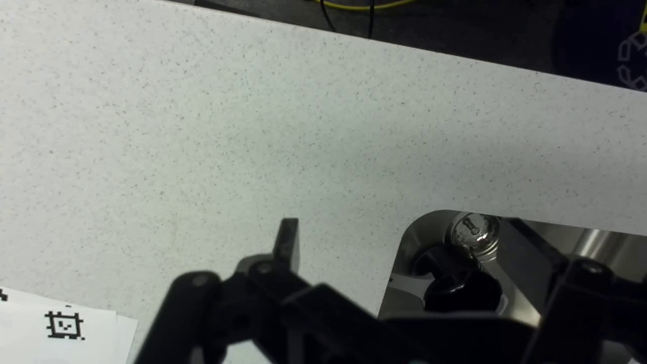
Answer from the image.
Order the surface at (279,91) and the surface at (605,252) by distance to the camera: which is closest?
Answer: surface at (279,91)
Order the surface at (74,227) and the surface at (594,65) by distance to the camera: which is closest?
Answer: surface at (74,227)
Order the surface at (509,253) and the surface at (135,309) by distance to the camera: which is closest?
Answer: surface at (509,253)
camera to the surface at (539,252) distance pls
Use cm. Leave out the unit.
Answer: 12.9
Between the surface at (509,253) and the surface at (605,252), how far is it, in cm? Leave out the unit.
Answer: 56.9
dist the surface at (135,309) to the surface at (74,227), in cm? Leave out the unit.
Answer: 11.7
